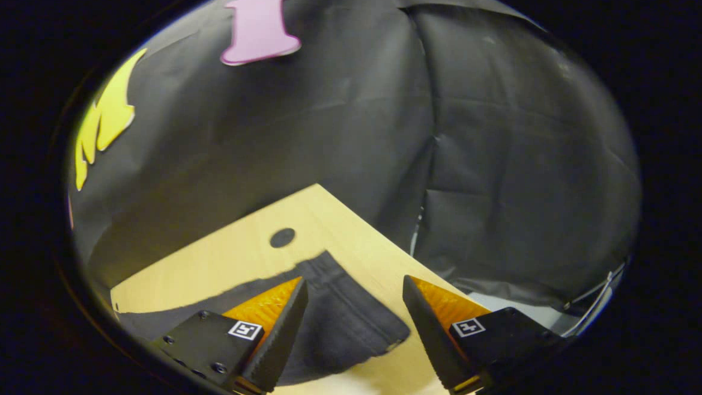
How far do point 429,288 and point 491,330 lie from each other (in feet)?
0.204

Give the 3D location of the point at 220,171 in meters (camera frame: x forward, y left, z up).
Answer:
(0.371, 0.289, 0.075)

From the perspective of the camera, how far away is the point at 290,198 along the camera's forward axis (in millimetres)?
479

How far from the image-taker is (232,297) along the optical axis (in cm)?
23.8

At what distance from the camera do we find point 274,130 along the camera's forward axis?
1.329 feet

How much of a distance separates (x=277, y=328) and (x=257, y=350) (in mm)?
21

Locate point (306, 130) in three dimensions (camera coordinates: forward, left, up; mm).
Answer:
(450, 106, 186)

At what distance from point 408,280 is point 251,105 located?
1.474 feet

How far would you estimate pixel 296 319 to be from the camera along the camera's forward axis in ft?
0.343

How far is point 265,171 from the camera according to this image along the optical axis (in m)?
0.434

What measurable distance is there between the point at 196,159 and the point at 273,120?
7.88 inches

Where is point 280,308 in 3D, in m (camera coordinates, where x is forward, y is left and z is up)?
(0.095, 0.042, -0.074)

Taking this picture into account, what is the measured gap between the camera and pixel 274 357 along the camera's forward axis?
5.8 cm

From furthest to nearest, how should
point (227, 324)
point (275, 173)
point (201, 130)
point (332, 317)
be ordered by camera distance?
point (275, 173) > point (201, 130) > point (332, 317) > point (227, 324)

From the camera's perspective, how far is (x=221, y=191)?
0.390m

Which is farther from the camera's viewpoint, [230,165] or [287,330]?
[230,165]

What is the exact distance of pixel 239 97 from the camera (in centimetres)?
32.0

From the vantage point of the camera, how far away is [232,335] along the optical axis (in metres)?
0.054

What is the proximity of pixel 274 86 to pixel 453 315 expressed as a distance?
1.641ft

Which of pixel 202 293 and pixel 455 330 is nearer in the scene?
pixel 455 330

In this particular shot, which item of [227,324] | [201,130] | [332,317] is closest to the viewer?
[227,324]

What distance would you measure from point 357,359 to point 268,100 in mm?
529
